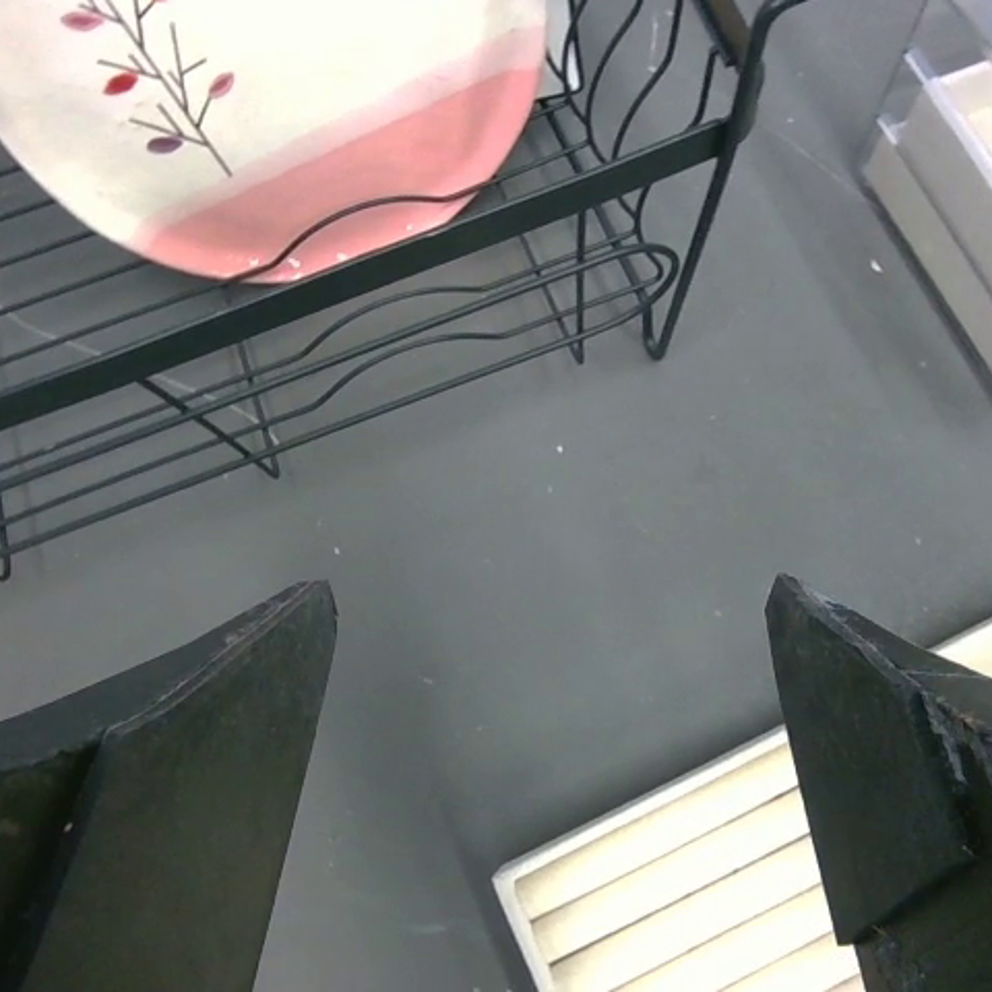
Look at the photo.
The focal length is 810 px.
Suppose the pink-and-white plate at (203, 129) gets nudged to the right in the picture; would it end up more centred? yes
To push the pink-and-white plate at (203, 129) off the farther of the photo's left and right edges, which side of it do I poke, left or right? left
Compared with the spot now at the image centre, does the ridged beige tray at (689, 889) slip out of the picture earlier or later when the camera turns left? earlier
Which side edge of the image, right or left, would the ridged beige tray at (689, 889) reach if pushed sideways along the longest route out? left
